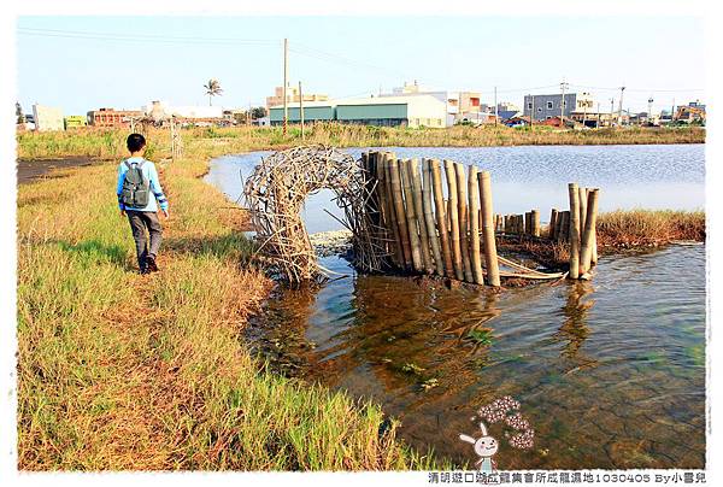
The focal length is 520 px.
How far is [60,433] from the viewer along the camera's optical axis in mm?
3598

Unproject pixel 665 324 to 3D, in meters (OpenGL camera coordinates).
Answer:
(4.19, -1.12, -7.18)

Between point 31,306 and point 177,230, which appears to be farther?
point 177,230

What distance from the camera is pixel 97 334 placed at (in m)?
5.05

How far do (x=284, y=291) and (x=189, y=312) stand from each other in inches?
105

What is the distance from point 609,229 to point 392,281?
593 cm

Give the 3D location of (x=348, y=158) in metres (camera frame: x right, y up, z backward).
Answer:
(-0.22, 1.49, -9.14)

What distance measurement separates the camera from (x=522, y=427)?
4.76m

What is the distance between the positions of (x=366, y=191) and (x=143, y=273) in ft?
12.9

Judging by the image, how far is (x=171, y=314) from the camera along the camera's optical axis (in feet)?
19.9

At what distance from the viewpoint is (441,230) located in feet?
28.2

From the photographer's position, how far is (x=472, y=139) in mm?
46250

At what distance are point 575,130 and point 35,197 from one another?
163 ft

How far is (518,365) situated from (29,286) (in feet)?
18.1

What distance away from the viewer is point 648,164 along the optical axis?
26516 mm

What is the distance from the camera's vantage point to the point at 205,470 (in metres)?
3.62

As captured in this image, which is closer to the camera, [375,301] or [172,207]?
[375,301]

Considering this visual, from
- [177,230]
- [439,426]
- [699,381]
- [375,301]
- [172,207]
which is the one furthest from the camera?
[172,207]

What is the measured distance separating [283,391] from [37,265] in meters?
3.64

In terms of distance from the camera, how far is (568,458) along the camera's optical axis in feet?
14.1

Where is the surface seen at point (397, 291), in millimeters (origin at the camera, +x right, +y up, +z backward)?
(593, -794, -8688)

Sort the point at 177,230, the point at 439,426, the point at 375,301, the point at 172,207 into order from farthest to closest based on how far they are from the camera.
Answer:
the point at 172,207
the point at 177,230
the point at 375,301
the point at 439,426

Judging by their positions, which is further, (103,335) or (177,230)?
(177,230)
